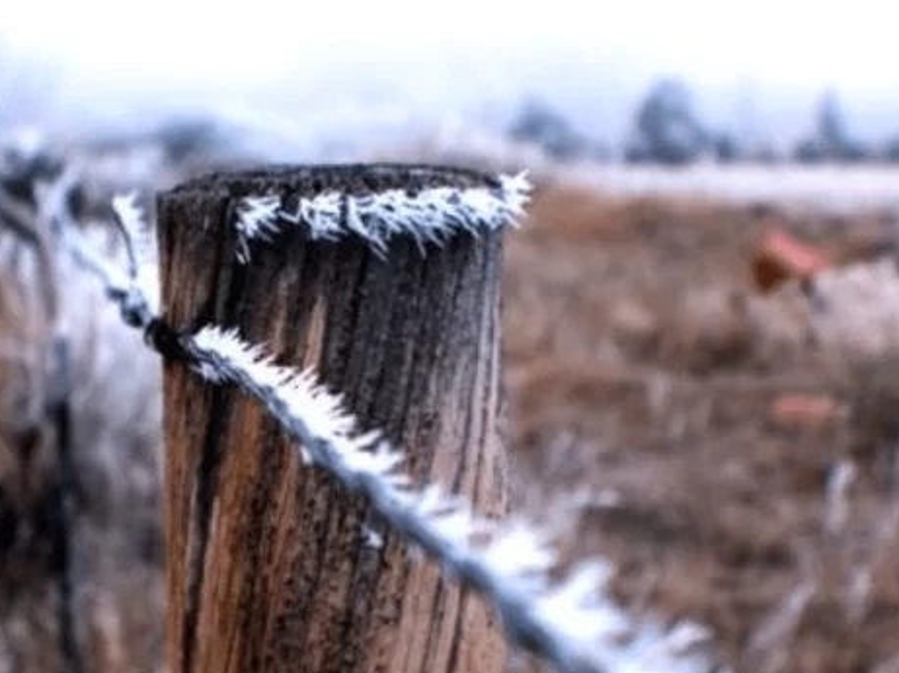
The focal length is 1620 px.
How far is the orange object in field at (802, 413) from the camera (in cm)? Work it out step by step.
Opposite edges: (770, 409), (842, 413)
Real size ≈ 25.0 cm
Size in the image = sqrt((842 - 770)^2 + (413 - 409)^2) = 72 px
Depth = focal length * real size / size in the image = 1620 * 25.0 / 72 = 562.5 cm
